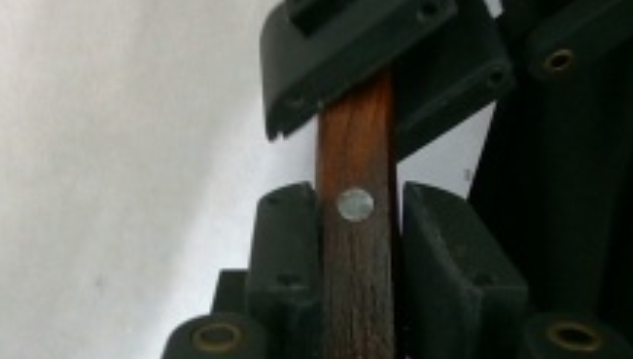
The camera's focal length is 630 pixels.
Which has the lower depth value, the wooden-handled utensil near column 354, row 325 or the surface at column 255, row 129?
wooden-handled utensil near column 354, row 325
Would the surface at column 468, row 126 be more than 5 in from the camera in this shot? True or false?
True.
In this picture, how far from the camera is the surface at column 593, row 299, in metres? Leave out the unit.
0.237
